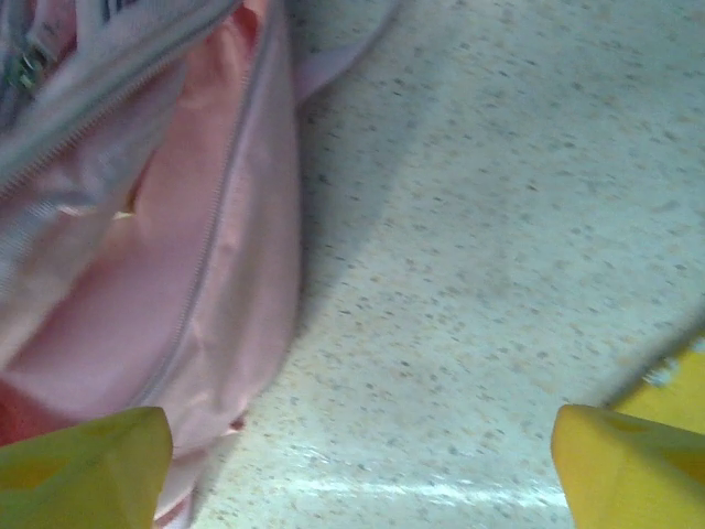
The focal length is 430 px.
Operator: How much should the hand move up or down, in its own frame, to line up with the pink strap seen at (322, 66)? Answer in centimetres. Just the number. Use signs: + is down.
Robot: -6.8
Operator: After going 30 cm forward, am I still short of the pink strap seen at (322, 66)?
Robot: no
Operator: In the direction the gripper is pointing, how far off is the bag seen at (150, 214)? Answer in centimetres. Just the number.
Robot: 14.4
